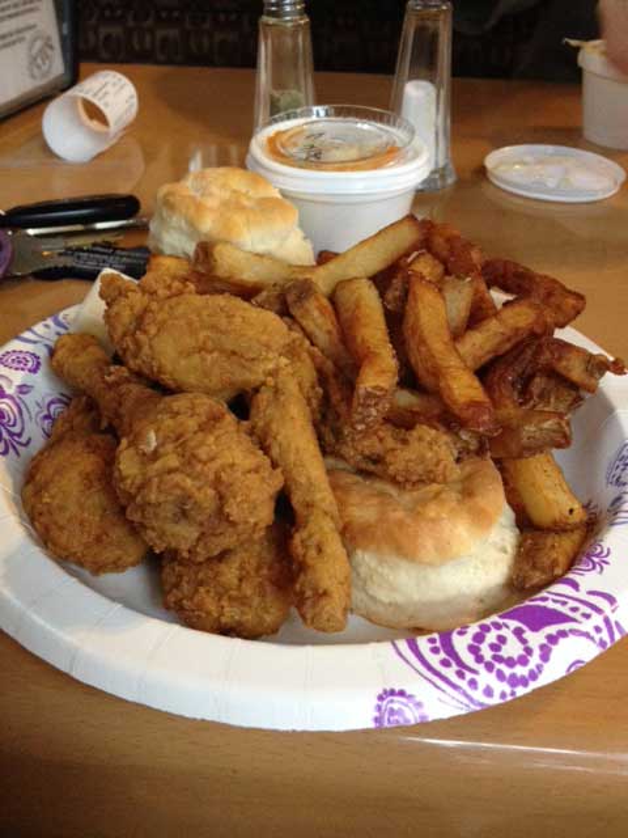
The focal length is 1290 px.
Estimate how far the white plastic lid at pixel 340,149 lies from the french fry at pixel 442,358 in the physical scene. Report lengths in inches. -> Straight line: 8.4 inches.
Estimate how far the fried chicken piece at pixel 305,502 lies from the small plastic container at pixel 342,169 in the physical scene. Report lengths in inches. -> Straight line: 9.6 inches.
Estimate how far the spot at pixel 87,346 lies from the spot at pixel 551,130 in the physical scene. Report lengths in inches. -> Straight line: 20.3 inches.
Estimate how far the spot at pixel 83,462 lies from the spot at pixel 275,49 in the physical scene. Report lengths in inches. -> Straight line: 15.5 inches.
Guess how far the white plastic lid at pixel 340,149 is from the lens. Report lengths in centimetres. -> Around 67.9 centimetres.
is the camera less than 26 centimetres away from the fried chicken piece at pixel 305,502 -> No
